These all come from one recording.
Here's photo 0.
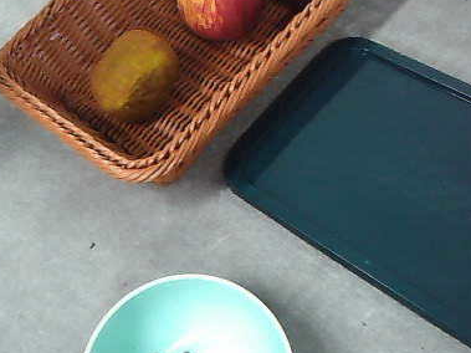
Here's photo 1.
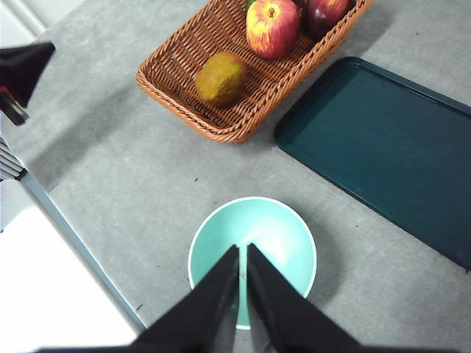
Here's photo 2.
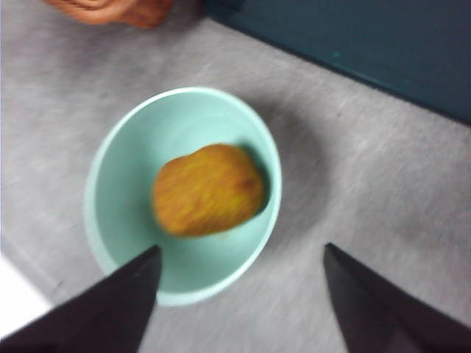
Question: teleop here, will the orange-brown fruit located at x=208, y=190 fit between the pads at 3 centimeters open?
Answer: No

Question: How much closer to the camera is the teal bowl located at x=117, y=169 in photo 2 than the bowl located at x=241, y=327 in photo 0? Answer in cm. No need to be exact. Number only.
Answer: 13

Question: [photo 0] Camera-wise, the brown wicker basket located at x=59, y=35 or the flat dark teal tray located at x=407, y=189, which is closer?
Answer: flat dark teal tray

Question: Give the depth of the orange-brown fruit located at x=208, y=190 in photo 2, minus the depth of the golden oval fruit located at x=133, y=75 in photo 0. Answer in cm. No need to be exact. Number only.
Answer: -21

